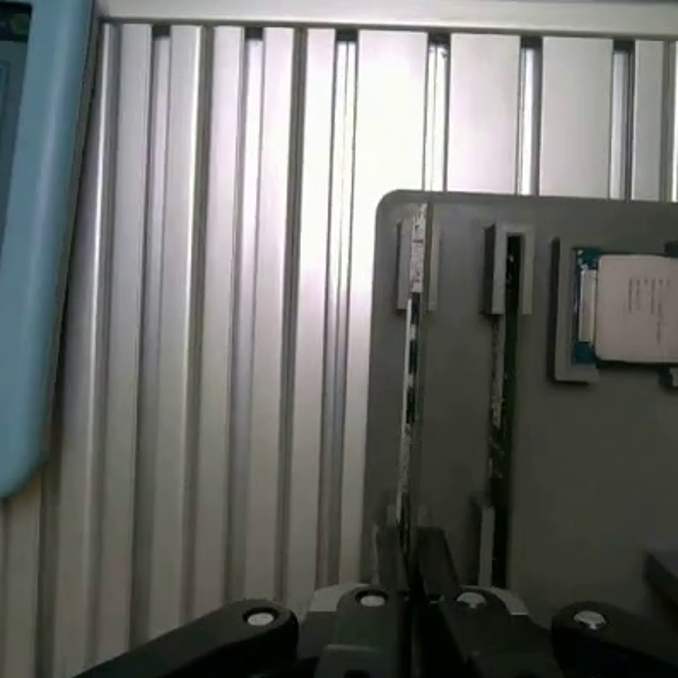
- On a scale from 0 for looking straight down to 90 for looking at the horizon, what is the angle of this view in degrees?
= 3
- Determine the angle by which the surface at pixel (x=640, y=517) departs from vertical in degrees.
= 89
